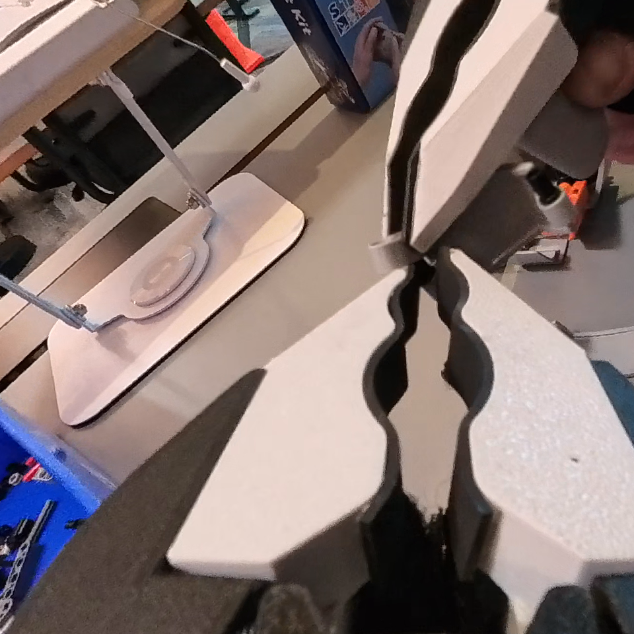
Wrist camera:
the point at (598, 405) z distance from camera: 0.08 m
depth of the point at (10, 129): 0.35 m
the point at (57, 160) depth value: 1.56 m
